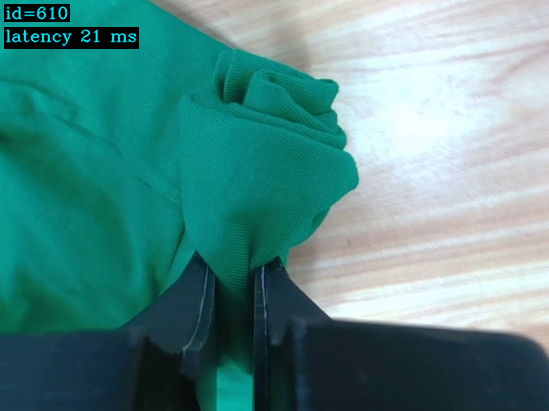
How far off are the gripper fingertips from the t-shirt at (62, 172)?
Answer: 0.093 metres
